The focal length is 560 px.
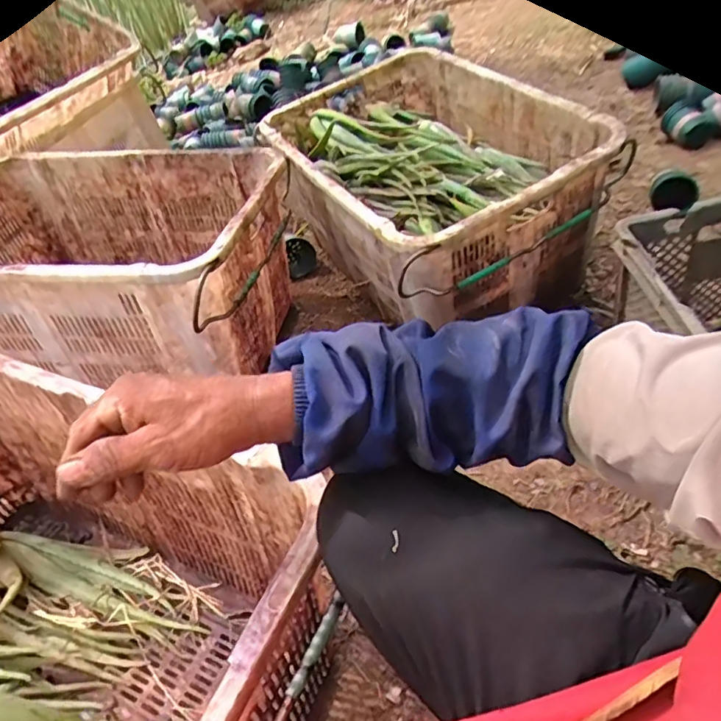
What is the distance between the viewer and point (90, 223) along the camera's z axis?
1.093 m

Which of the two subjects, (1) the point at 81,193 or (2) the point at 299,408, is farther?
(1) the point at 81,193

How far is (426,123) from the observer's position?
0.971 metres

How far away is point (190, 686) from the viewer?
66.3 cm

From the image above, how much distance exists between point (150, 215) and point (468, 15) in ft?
3.284

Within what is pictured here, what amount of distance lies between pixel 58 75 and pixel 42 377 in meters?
1.089

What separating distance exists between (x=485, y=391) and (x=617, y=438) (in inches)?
4.10

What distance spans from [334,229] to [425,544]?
2.393ft

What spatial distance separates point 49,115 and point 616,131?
1.058 meters

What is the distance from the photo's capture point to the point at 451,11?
148.3 centimetres

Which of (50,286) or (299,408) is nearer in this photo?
(299,408)

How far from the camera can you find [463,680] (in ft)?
1.212

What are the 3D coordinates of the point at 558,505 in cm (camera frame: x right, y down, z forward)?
(27.8, 20.4, 78.1)

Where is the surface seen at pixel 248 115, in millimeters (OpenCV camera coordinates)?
(-302, -657, 1493)

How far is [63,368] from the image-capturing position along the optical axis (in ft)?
2.928

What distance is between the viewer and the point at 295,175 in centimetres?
102.3

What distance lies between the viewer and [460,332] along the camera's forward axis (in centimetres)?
40.3

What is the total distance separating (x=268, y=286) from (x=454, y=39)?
3.165 feet

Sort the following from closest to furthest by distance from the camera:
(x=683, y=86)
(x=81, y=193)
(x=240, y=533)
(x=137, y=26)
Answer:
(x=240, y=533)
(x=683, y=86)
(x=81, y=193)
(x=137, y=26)

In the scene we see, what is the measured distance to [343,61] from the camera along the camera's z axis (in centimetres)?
153.3

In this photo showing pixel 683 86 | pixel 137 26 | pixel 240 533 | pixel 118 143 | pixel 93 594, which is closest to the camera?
pixel 240 533

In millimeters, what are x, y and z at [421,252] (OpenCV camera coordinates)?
(87, -153, 787)
